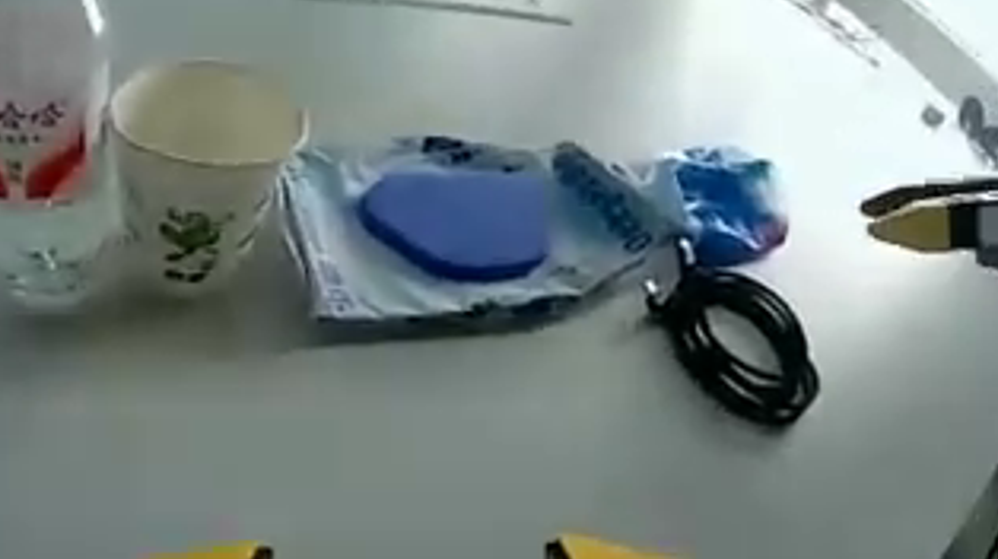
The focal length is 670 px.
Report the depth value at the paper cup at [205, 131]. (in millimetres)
The camera is 260 mm from the paper cup at [205, 131].
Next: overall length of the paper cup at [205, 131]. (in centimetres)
8.6 cm, roughly.
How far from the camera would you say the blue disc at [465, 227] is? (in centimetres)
That's 34.1 cm.
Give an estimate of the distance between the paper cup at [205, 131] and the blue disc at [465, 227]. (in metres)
I'd say 0.142 m.
